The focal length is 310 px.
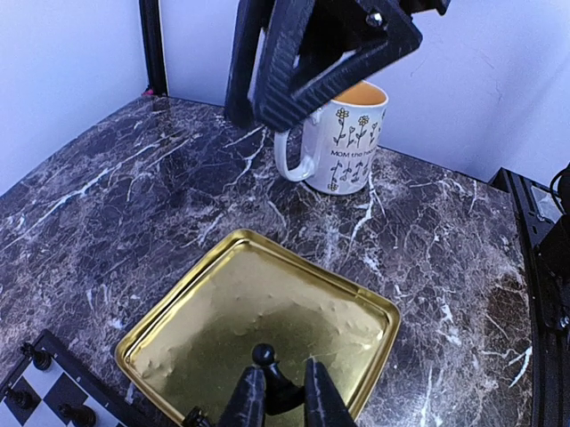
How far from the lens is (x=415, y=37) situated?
4.15 inches

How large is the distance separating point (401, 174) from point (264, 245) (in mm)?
227

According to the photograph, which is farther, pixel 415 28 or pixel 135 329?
pixel 135 329

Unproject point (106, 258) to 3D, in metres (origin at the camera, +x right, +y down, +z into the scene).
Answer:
(-0.174, 0.045, 0.276)

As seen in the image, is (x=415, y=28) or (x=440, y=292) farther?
(x=440, y=292)

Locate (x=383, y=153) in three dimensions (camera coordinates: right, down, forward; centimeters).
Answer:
(15.8, -9.1, 43.1)

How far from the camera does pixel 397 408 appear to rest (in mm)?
188

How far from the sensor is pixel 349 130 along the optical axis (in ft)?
0.947

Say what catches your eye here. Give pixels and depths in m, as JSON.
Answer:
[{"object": "gold tray", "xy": [223, 311], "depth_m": 0.243}, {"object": "flowered mug", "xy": [343, 143], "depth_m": 0.300}, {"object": "counter", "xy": [134, 197], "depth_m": 0.342}]

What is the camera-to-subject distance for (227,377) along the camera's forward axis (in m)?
0.204

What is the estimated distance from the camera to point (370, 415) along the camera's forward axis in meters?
0.186

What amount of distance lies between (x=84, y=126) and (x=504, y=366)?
713 millimetres

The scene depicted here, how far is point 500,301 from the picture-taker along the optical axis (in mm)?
253

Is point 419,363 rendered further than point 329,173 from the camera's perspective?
No

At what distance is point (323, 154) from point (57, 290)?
0.310 meters

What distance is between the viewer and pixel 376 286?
0.271 m

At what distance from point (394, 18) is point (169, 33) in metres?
0.602

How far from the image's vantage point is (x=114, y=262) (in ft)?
0.895
